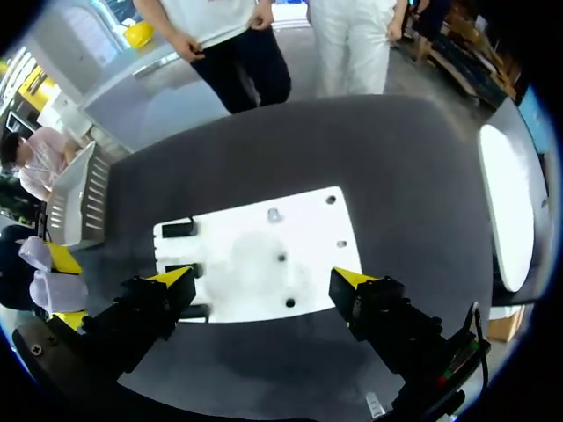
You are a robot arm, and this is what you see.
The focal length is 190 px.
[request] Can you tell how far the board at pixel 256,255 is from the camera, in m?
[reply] 0.237 m
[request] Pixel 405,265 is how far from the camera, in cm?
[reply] 20.9 cm
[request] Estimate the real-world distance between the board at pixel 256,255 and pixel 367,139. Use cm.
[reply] 25.7 cm
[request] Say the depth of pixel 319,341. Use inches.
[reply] 7.8 in
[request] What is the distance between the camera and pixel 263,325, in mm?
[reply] 214 mm
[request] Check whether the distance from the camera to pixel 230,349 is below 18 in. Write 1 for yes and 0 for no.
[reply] 1
